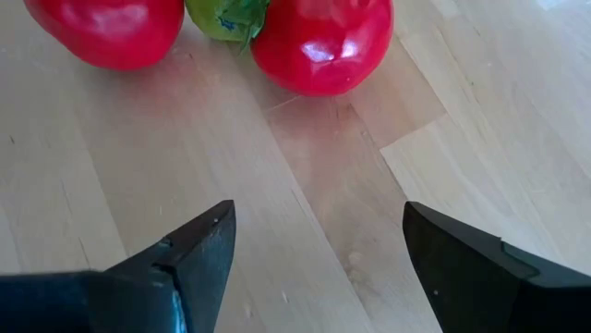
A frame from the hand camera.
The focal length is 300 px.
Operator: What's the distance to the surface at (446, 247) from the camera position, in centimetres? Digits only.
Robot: 8.4
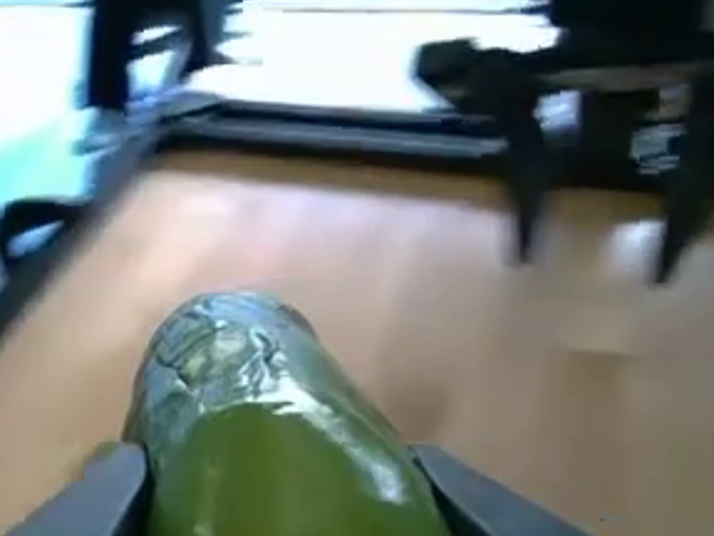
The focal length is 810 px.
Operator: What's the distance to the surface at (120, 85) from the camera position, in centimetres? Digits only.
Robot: 259.8
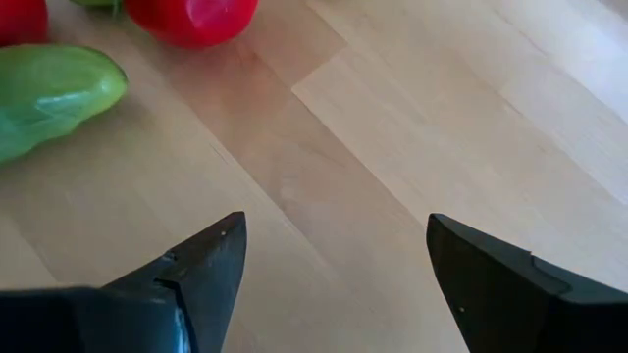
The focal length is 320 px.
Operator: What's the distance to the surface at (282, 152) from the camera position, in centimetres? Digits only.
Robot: 16.5
